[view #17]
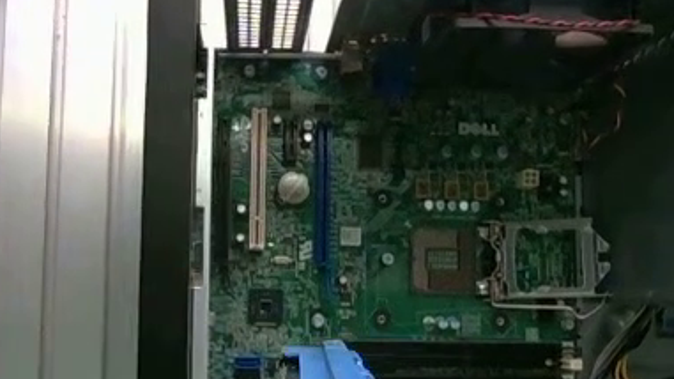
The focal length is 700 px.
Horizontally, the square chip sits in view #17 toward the right.
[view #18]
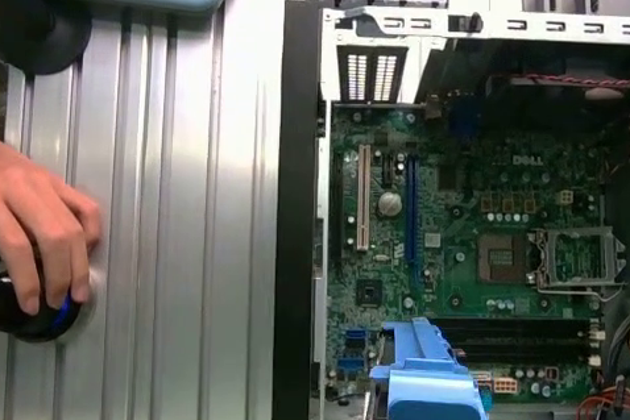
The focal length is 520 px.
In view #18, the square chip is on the right.
